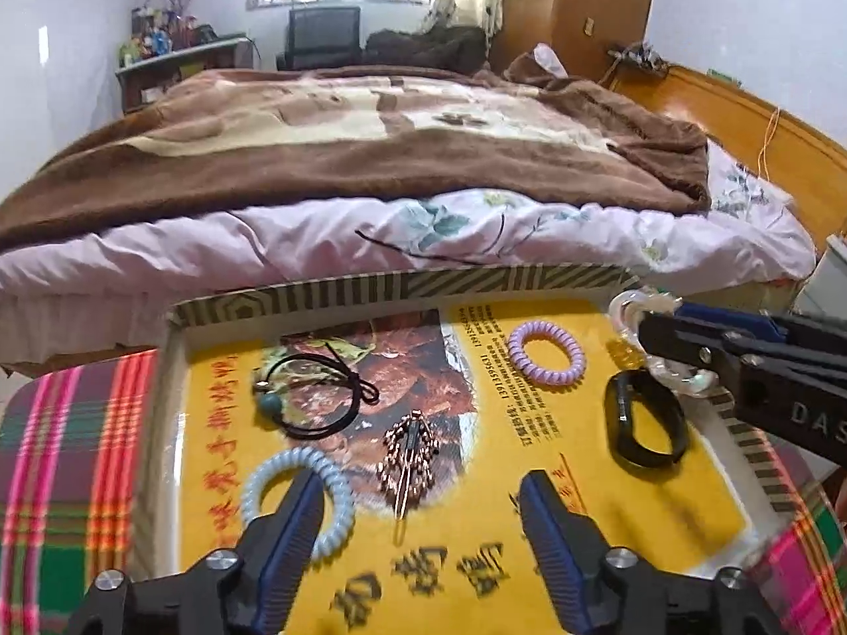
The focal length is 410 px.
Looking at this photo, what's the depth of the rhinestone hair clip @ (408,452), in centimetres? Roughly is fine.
20

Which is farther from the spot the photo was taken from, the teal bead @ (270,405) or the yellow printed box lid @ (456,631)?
teal bead

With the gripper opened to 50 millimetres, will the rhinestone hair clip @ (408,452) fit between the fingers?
Yep

